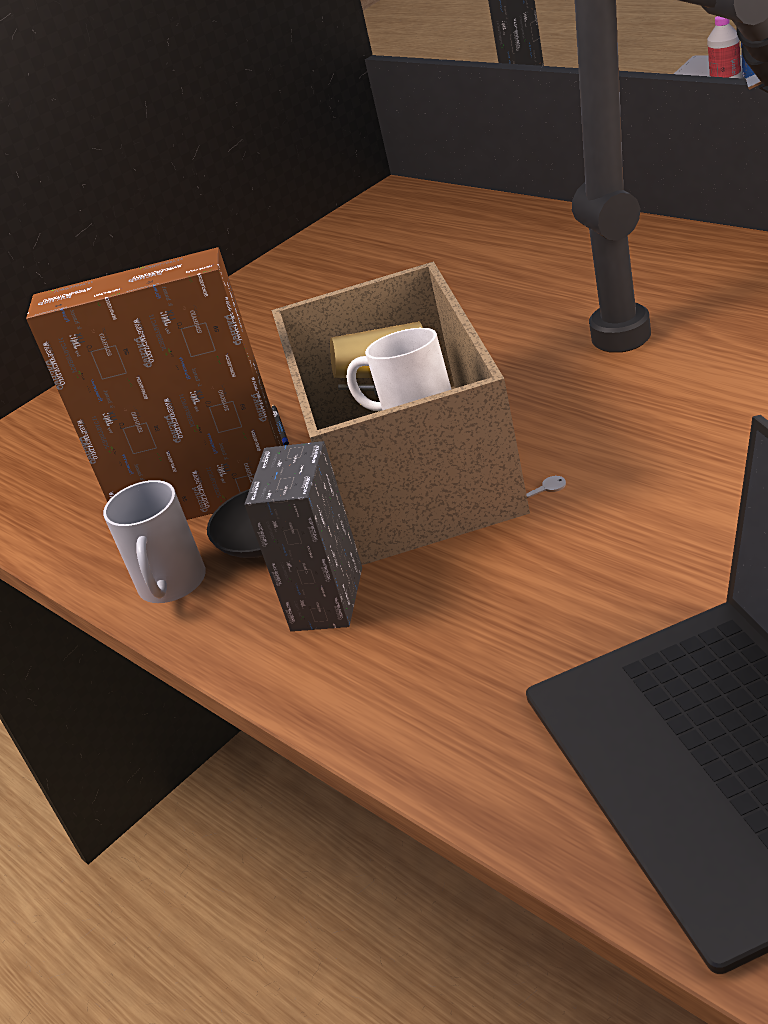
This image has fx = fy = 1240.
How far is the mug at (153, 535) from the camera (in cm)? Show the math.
Physical span ≈ 13.3 cm
Edge pixels: (131, 485), (181, 597)
Apparent span = √((181 − 131)² + (597 − 485)²) = 123 px
Distance = focal length × physical span ÷ apparent span = 1240 × 13.3 ÷ 123 = 134.1 cm
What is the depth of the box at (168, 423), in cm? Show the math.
Physical span ≈ 29.8 cm
Edge pixels: (119, 272), (198, 516)
Apparent span = √((198 − 119)² + (516 − 272)²) = 256 px
Distance = focal length × physical span ÷ apparent span = 1240 × 29.8 ÷ 256 = 144.3 cm
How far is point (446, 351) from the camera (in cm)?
152.1
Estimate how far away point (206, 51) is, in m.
1.827
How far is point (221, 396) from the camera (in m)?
1.360
